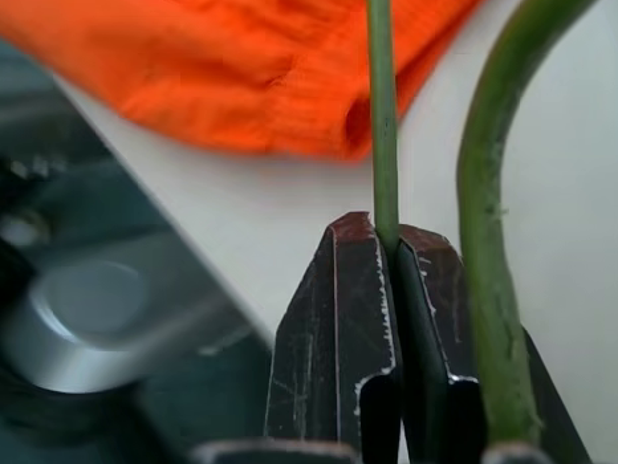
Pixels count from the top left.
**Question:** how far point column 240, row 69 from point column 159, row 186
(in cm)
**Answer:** approx 6.1 centimetres

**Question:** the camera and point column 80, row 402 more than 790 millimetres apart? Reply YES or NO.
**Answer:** NO

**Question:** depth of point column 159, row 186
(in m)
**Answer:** It's roughly 0.206 metres from the lens.

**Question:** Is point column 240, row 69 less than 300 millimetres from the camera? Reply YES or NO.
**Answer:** YES

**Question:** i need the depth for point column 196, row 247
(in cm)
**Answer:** The depth is 20.2 centimetres.

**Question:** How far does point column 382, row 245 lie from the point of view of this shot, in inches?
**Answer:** Its depth is about 3.1 inches.

